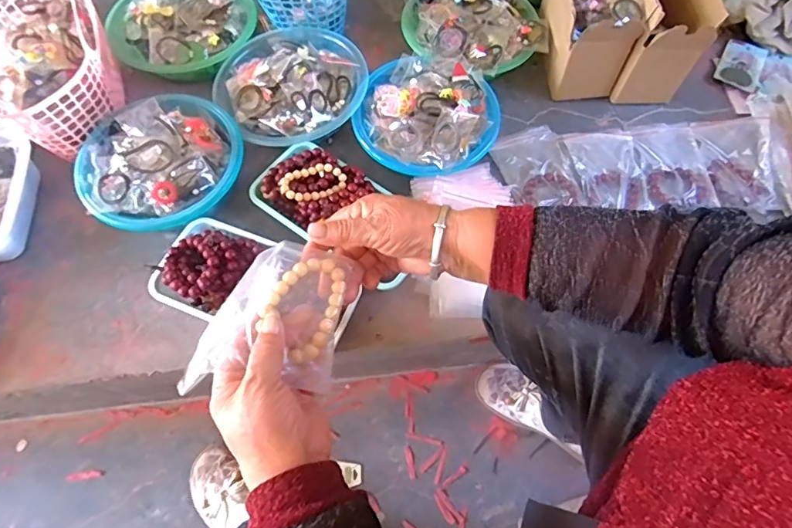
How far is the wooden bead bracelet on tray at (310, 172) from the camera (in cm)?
68.1
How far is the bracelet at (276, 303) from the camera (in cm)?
38.2
